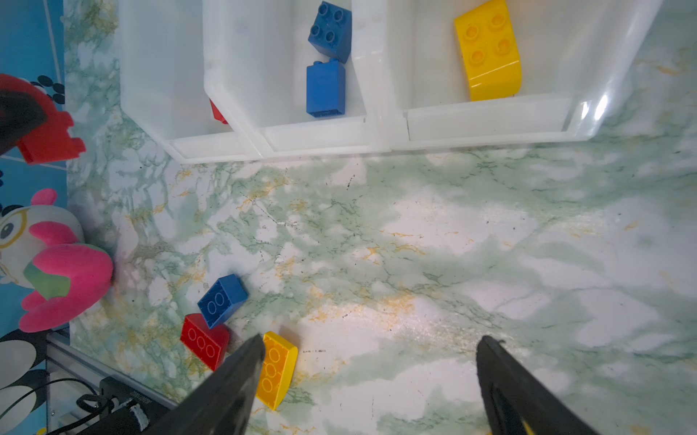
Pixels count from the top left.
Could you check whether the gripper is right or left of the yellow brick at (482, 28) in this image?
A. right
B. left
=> B. left
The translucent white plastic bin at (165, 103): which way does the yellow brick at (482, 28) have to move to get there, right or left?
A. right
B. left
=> B. left
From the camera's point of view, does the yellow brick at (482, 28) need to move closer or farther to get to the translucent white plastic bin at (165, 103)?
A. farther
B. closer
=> A. farther
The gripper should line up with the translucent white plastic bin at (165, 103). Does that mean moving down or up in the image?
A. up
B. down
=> A. up
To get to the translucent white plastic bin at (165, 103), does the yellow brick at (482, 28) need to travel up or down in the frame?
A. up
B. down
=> B. down
